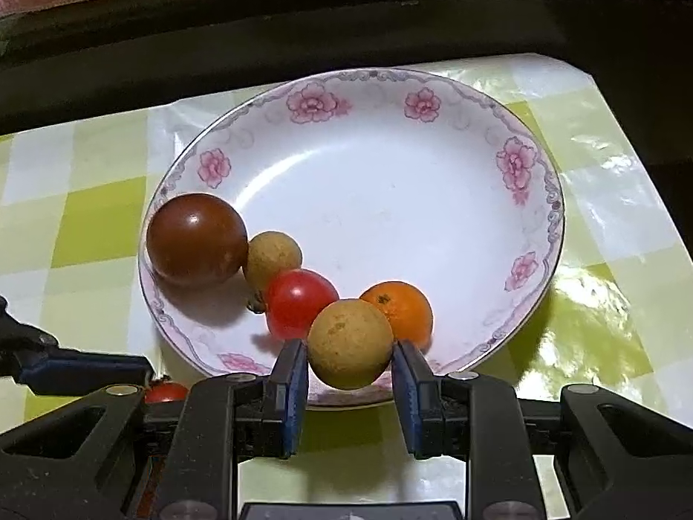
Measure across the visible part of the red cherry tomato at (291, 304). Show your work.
Physical size ≈ 2.9 cm
Endpoints: (269, 330), (318, 274)
Size in the image = √((318 − 269)² + (330 − 274)²) = 74 px
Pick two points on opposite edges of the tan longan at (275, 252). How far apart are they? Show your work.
Physical size ≈ 2.6 cm
Endpoints: (244, 275), (293, 240)
Size in the image = √((293 − 244)² + (275 − 240)²) = 60 px
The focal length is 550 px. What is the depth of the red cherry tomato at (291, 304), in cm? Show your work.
Depth = focal length × physical size / size in the image = 550 × 2.9 / 74 = 21.6 cm
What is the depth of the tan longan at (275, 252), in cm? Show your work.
Depth = focal length × physical size / size in the image = 550 × 2.6 / 60 = 23.8 cm
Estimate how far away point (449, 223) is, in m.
0.248
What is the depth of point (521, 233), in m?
0.224
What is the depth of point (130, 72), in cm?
33.0
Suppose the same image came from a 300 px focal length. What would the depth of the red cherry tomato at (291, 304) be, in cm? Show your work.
Depth = focal length × physical size / size in the image = 300 × 2.9 / 74 = 11.8 cm
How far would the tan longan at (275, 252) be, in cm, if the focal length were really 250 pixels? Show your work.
Depth = focal length × physical size / size in the image = 250 × 2.6 / 60 = 10.8 cm
